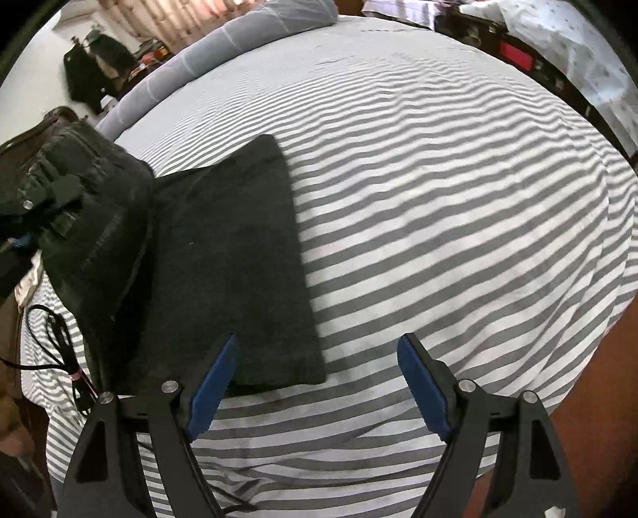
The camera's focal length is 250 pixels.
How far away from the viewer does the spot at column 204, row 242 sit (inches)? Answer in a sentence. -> The camera is 8.1 in from the spot at column 204, row 242.
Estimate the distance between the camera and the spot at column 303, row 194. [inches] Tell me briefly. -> 8.9 in or so.
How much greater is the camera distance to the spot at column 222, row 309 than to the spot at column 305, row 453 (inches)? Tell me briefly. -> Looks like 1.6 in.
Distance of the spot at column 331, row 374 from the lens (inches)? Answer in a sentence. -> It's roughly 6.2 in from the lens.
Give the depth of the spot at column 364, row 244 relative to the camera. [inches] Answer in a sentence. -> It's roughly 7.4 in from the lens.
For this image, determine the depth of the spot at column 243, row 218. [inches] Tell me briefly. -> 7.8 in.
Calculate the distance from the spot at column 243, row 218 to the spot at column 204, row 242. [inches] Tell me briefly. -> Around 1.7 in, point to point.
